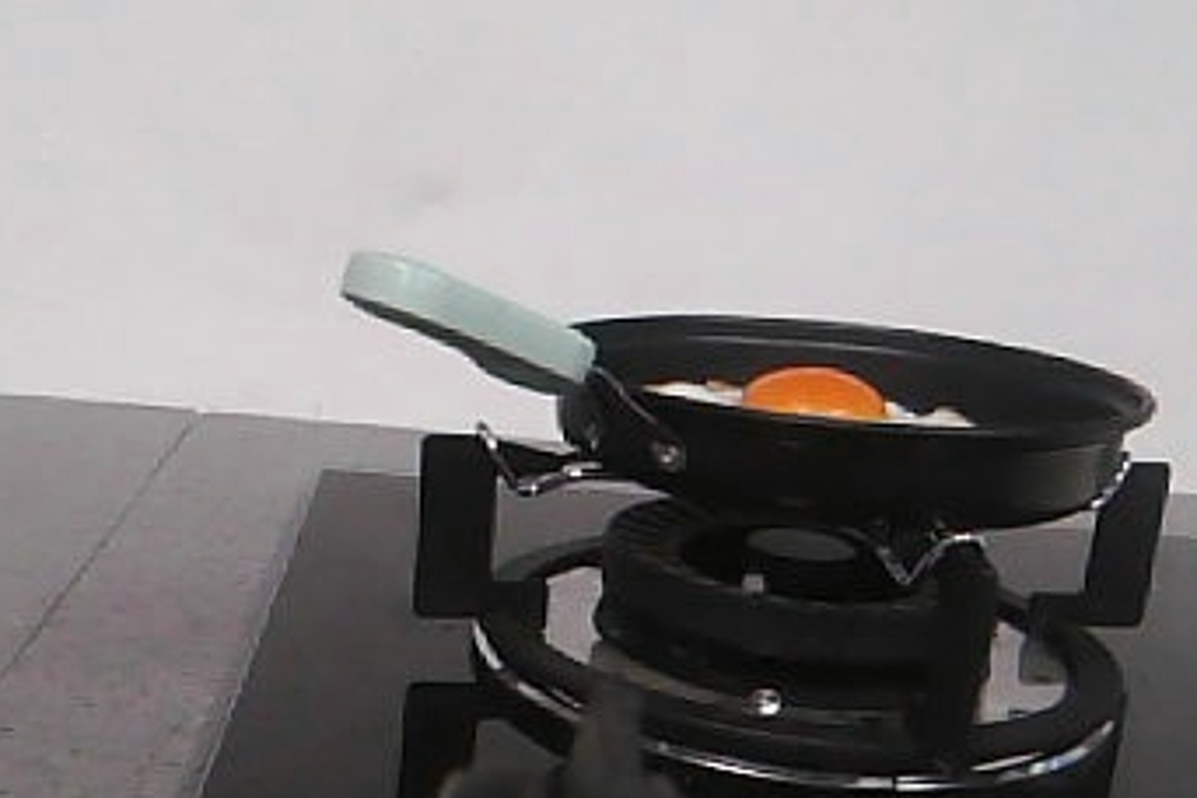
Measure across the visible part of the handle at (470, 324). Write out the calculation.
Real size ≈ 6.1 cm
Edge pixels: (345, 270), (586, 374)
Size in the image = √((586 - 345)² + (374 - 270)²) = 262 px
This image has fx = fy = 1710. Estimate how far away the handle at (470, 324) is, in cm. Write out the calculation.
Distance = focal length · real size / size in the image = 1710 · 6.1 / 262 = 39.8 cm
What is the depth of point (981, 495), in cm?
39.9
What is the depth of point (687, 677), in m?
0.437
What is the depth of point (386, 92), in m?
0.697
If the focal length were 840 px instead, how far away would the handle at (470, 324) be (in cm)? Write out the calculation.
Distance = focal length · real size / size in the image = 840 · 6.1 / 262 = 19.6 cm
